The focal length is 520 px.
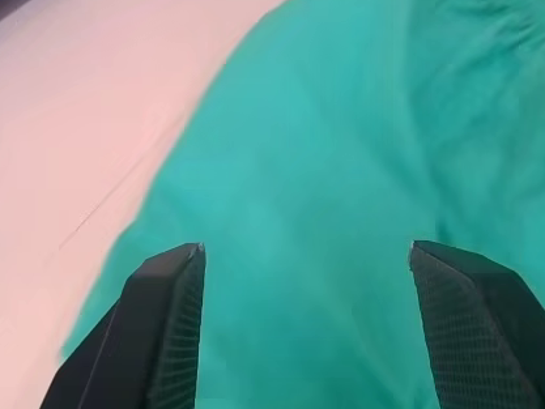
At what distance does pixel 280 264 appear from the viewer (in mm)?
206

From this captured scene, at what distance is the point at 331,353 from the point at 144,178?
5.08 inches

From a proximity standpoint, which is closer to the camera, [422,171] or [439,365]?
[439,365]

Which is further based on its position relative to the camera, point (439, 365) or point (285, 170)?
point (285, 170)

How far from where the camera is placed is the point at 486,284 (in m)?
0.077

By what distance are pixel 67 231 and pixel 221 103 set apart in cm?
9.7

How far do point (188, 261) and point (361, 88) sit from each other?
18.1cm

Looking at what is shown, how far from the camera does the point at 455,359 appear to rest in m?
0.083

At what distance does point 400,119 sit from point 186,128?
0.102 m

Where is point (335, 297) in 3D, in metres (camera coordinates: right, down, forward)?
(0.024, 0.035, 0.195)

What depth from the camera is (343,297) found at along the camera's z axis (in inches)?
7.67

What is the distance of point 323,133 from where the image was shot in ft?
0.780

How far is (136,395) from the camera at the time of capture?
6.2 centimetres

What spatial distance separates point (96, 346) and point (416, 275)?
0.064 metres

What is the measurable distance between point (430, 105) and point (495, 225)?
0.075 m

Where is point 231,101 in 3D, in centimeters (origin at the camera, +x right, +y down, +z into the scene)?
(-2.0, -5.1, 25.8)

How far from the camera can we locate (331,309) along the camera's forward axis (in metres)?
0.193

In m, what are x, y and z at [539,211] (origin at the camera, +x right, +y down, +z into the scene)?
(0.103, 0.003, 0.199)

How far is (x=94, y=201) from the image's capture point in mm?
254

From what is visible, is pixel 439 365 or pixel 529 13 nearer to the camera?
pixel 439 365

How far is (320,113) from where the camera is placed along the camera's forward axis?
0.244m
